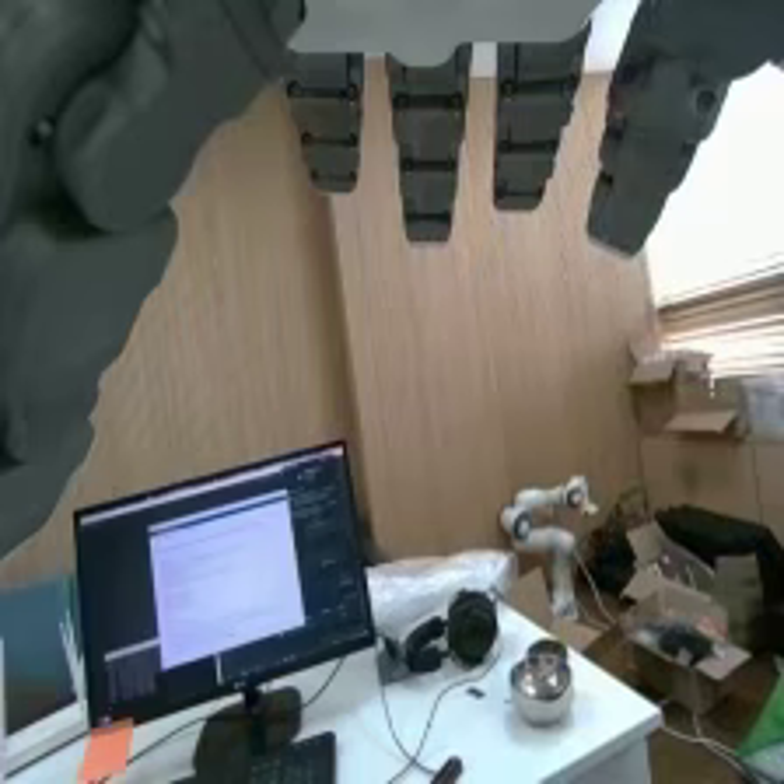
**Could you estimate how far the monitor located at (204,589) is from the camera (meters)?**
About 0.935 m.

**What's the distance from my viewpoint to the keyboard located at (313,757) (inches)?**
About 32.3 in.

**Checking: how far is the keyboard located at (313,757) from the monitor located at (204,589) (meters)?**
About 0.317 m.

